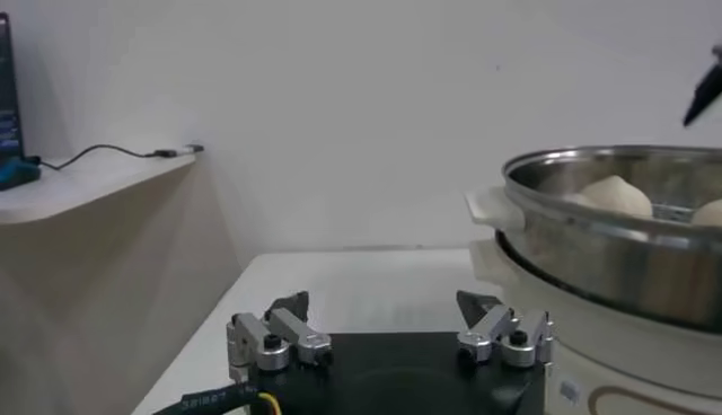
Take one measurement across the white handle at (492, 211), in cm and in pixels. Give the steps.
Real span ≈ 4.0 cm
Edge pixels: (472, 216), (516, 206)
Apparent span = sqrt((516 - 472)^2 + (216 - 206)^2) = 45 px
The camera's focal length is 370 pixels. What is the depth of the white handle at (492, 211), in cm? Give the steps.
Distance = focal length * real span / apparent span = 370 * 4.0 / 45 = 32.9 cm
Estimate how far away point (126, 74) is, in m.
0.664
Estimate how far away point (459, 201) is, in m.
0.683
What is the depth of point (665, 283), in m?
0.239
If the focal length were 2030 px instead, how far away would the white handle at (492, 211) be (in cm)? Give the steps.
Distance = focal length * real span / apparent span = 2030 * 4.0 / 45 = 180.4 cm
